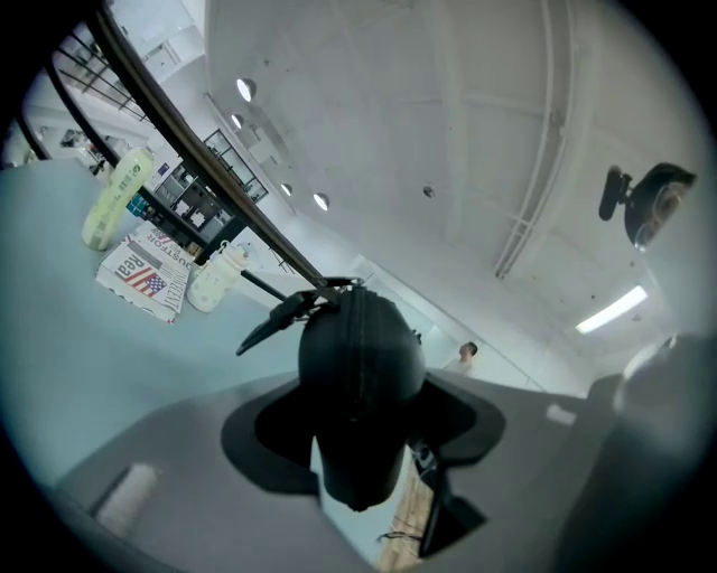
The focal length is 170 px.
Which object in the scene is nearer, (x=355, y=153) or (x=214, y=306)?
(x=214, y=306)

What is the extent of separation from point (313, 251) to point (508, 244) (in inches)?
201.10

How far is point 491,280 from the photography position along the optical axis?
9.640ft

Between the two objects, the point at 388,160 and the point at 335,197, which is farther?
the point at 335,197

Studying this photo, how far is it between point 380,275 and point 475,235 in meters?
3.312

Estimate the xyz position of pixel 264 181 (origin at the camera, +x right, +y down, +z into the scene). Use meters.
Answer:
(-3.848, -4.078, 5.397)

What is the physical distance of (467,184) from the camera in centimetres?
222.8

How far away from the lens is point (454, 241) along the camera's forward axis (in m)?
3.526

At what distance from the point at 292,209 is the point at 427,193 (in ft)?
19.990

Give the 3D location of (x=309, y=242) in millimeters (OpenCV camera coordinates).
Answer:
(-1876, -1532, 5589)

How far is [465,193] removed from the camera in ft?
7.827

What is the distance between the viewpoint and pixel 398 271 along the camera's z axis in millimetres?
3733

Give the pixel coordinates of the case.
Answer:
[359, 358]

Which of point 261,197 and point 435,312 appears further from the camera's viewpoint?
point 261,197

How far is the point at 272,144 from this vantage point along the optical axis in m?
4.166

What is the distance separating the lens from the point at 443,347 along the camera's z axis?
4542 millimetres

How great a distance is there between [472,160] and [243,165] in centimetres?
754.5

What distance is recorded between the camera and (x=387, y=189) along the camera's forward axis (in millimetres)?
3802
